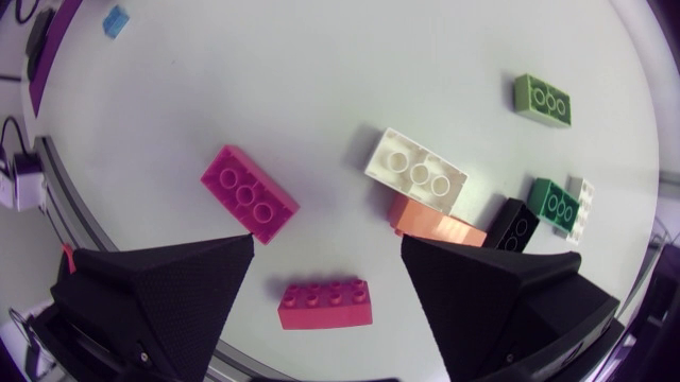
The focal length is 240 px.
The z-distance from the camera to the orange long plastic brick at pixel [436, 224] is 0.132 meters.
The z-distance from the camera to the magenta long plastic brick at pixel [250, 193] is 0.152 meters.
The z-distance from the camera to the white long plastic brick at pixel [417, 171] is 0.140 meters.
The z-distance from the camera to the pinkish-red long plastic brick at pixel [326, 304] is 0.144 meters.
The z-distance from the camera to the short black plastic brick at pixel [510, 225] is 0.139 meters.
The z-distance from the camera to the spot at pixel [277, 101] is 0.161 meters.
